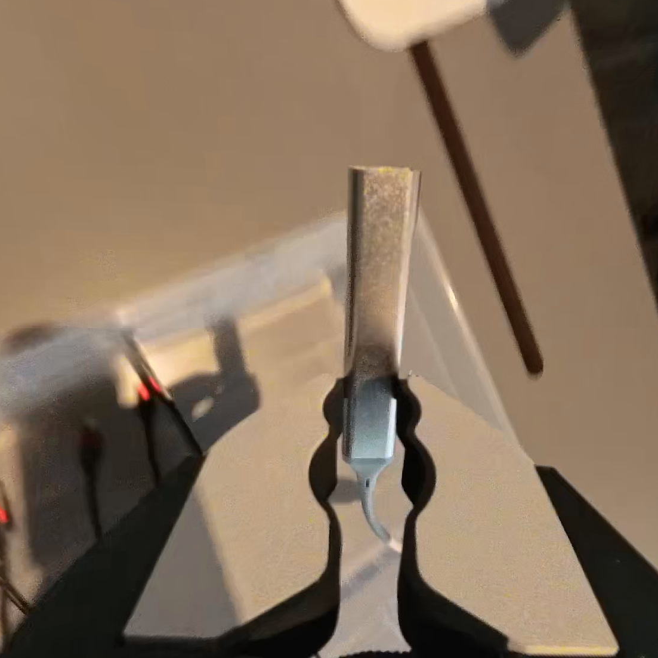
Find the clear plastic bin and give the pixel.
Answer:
[230,272]

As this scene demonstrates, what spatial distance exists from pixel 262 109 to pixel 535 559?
0.323 metres

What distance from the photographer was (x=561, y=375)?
0.396 meters

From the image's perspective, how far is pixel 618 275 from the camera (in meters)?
0.437

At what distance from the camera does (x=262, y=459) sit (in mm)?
93

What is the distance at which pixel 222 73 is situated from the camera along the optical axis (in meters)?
0.330

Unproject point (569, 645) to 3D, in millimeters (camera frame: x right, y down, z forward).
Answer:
(32, 42, 55)

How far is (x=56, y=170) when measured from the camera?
289 mm

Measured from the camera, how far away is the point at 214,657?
0.187 feet

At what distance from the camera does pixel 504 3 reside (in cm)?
42.2

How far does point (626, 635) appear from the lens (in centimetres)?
5.6

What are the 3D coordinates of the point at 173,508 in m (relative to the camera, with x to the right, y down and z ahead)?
(-0.026, 0.032, 0.081)
